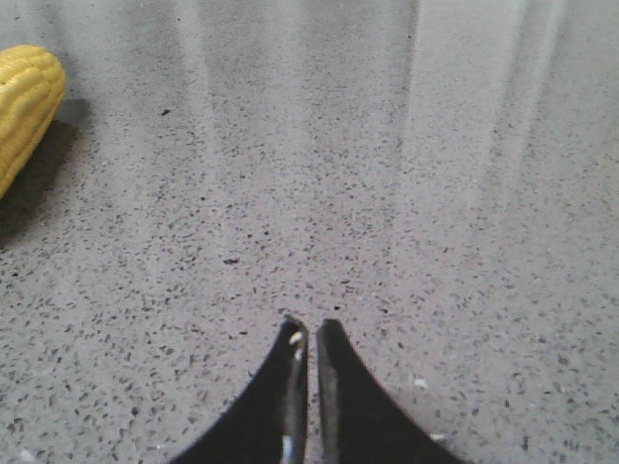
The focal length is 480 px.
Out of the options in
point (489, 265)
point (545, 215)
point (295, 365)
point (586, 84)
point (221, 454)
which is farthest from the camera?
point (586, 84)

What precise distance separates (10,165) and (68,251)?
0.179 feet

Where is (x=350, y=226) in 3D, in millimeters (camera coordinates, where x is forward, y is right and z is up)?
(221, 19, 3)

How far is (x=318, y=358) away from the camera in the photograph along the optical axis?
9.3 centimetres

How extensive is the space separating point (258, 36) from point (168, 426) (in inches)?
15.04

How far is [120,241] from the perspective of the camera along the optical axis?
0.697 feet

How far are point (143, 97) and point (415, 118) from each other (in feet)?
0.606

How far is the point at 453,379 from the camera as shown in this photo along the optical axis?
0.158 meters

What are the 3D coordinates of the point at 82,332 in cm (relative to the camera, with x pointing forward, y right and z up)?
(17.3, -8.0, -3.5)

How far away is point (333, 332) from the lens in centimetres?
10.5

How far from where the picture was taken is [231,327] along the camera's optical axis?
0.573 ft

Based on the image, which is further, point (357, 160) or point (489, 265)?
point (357, 160)

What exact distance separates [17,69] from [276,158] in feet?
0.473

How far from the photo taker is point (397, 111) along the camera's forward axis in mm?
317

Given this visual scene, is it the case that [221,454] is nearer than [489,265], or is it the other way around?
[221,454]

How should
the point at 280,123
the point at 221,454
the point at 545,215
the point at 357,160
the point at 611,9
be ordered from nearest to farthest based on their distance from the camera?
the point at 221,454 < the point at 545,215 < the point at 357,160 < the point at 280,123 < the point at 611,9

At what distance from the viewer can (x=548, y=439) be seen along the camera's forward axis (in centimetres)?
14.2

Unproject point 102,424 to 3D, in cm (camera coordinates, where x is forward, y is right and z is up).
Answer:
(14.6, -6.1, -5.7)

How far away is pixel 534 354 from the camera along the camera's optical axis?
16.6 centimetres

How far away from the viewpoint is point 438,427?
0.145 metres

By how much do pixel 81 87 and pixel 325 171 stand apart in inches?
8.07

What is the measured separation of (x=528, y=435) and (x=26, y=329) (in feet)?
0.552

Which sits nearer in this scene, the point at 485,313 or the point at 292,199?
the point at 485,313
